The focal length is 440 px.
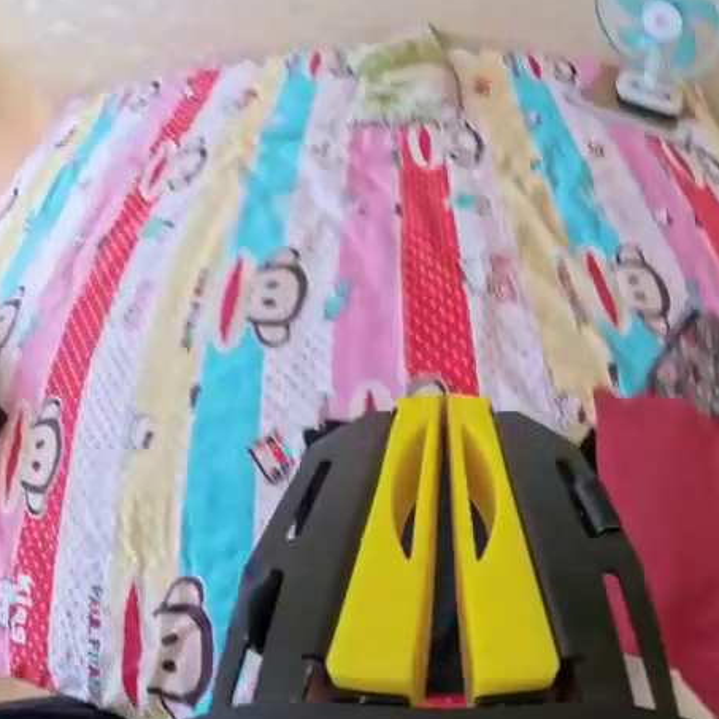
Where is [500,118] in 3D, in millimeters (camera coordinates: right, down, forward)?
(360, -671, 1093)

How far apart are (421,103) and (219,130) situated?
0.562 meters

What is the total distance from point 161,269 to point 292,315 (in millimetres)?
343

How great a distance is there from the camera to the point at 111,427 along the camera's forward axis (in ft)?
2.447

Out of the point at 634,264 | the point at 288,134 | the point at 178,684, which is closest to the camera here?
the point at 178,684

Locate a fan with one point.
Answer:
[664,18]

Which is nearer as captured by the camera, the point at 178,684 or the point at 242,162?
the point at 178,684

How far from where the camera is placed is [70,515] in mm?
669

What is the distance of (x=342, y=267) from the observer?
0.872 metres

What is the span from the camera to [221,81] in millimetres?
1344

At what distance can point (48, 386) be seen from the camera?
0.813 meters

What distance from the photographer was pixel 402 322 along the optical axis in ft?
2.598

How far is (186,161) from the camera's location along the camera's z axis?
1.122 m

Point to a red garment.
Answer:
[697,542]

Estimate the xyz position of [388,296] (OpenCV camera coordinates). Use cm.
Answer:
(5.1, -11.8, 82.5)

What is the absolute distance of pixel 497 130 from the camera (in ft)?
3.489

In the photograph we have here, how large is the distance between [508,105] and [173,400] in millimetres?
1139

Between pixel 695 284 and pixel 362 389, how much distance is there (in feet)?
2.373

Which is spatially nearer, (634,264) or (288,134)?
(634,264)
